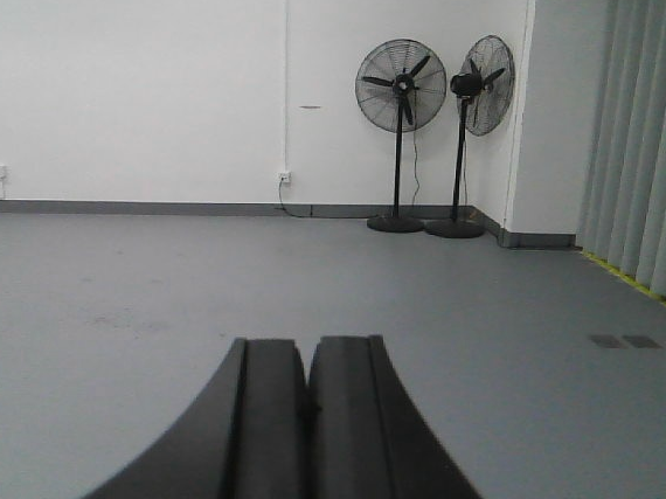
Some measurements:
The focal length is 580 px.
Would you say the spot at pixel column 281, row 275 sits under 6.8 meters away from the camera? Answer yes or no.
=> Yes.
Determine whether the spot at pixel column 374, row 227 is positioned farther from the camera than the spot at pixel column 155, row 357. Answer yes or no.
=> Yes.
Is the white wall at column 123, row 81 at less than 3 meters from the camera? Answer yes or no.
=> No.
Check which of the spot at pixel column 264, row 300 and the spot at pixel column 633, row 472 is farther from the camera.
=> The spot at pixel column 264, row 300.
Work out how far the spot at pixel column 78, row 327 is from the camera's viewpoint. Answer in m. Round it.
=> 2.3 meters.
